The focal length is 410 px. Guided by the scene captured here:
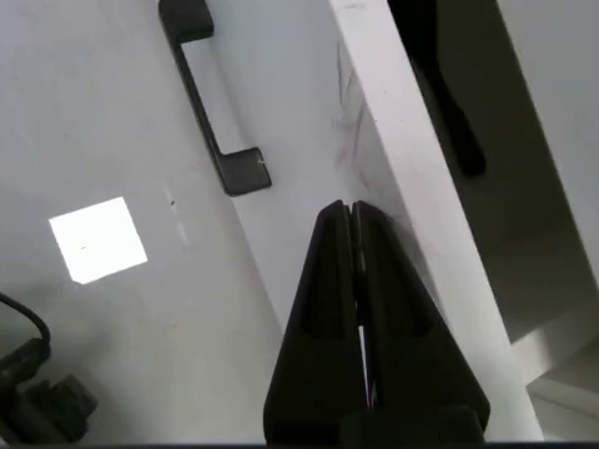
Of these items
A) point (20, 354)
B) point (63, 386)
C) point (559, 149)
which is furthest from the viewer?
point (63, 386)

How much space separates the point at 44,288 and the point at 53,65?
296 millimetres

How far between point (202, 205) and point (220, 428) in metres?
0.316

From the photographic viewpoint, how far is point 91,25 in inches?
21.97

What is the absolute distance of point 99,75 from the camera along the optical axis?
0.558 metres

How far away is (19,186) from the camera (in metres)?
0.539

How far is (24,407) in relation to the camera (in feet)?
1.277

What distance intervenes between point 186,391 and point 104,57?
0.469m

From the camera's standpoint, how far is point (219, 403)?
575 mm

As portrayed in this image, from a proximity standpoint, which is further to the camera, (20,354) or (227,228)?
(227,228)

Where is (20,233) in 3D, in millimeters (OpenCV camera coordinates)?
(-363, 13, 544)

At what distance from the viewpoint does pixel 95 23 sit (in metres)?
0.559

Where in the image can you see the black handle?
(196, 99)

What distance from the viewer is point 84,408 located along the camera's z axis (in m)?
0.515

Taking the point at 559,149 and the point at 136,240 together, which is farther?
the point at 136,240

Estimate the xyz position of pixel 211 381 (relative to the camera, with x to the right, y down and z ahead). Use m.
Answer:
(-0.124, 0.220, 0.573)

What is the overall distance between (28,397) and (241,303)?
25.3 cm

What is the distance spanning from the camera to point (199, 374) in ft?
1.873
